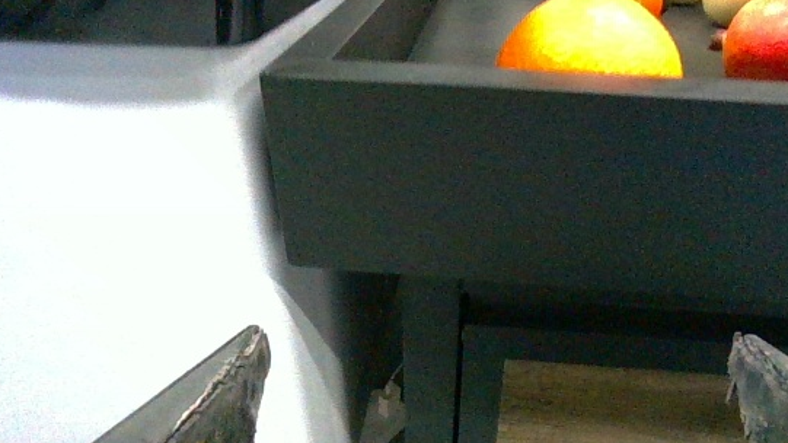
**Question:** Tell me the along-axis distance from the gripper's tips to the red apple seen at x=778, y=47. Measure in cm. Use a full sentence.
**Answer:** The axial distance from the jaws to the red apple seen at x=778, y=47 is 27.3 centimetres.

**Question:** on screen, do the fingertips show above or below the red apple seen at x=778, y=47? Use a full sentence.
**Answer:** In the photo, the fingertips are below the red apple seen at x=778, y=47.

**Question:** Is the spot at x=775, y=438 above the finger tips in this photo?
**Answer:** No.

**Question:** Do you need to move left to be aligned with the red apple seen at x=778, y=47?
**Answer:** No

